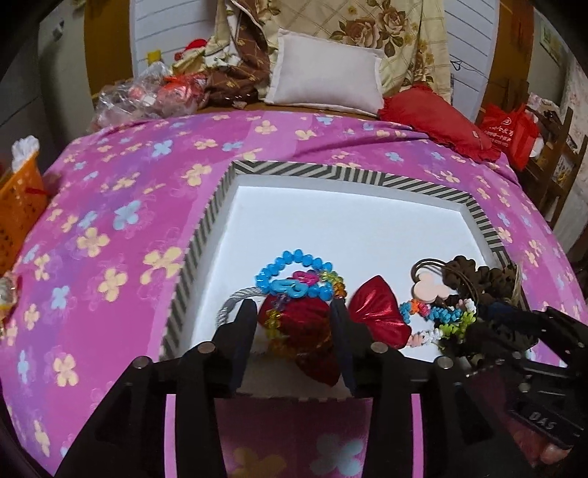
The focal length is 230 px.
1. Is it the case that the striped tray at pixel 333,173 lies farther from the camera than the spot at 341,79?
No.
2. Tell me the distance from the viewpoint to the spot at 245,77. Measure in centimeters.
Roughly 56.7 centimeters.
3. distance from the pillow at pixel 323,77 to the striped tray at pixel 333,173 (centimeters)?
approx 58.6 centimeters
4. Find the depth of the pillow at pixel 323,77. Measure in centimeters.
It's 59.1 centimeters away.
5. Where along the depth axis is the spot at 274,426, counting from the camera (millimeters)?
That's 114 millimeters.
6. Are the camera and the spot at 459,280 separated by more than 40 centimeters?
No.
